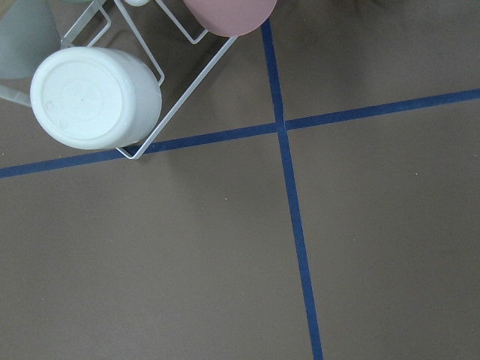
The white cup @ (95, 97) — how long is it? ~8.0 centimetres
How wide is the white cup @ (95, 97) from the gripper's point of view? ~5.5 centimetres
